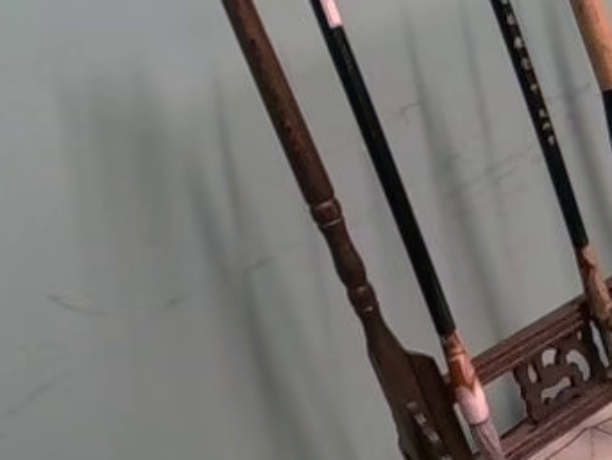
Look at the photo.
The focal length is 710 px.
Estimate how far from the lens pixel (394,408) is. 0.402 m
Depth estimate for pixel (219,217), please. 0.543 m
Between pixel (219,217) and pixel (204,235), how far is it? 0.017 m
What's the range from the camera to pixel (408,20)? 0.569 m
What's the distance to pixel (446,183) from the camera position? 0.594 m
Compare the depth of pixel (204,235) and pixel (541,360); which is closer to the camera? pixel (541,360)
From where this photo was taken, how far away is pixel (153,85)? 0.521 m
